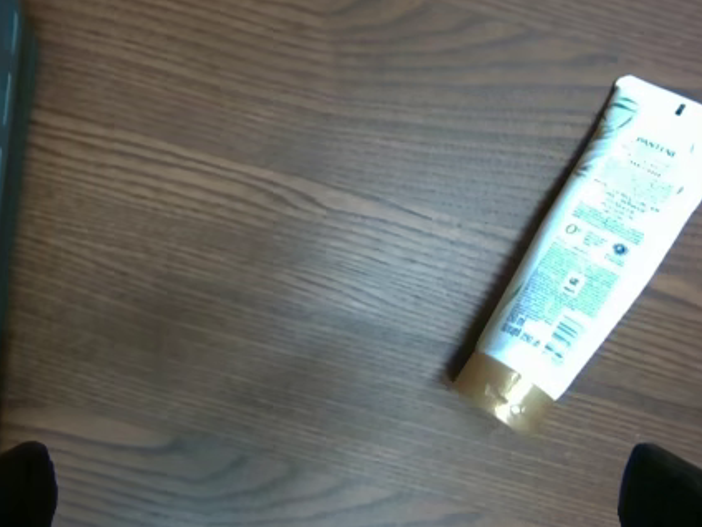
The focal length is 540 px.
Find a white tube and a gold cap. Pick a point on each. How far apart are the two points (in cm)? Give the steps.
White tube: at (666, 143), depth ≈ 28.9 cm
Gold cap: at (489, 381), depth ≈ 27.5 cm
Difference in the image plane ≈ 16.2 cm
Depth difference = 28.9 − 27.5 = 1.4 cm
Straight-line distance = √(difference in the image plane² + depth difference²) = √(16.2² + 1.4²) = 16.3 cm
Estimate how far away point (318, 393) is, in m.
0.31
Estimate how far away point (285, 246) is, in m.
0.31
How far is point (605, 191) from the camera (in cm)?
29.1
